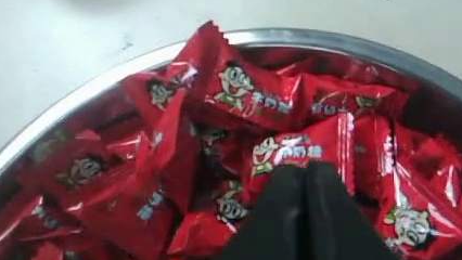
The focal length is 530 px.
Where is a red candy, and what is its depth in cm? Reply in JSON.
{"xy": [326, 141], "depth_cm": 17.8}
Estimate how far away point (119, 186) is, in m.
0.182
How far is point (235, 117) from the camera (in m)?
0.183
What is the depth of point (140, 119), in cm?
20.5
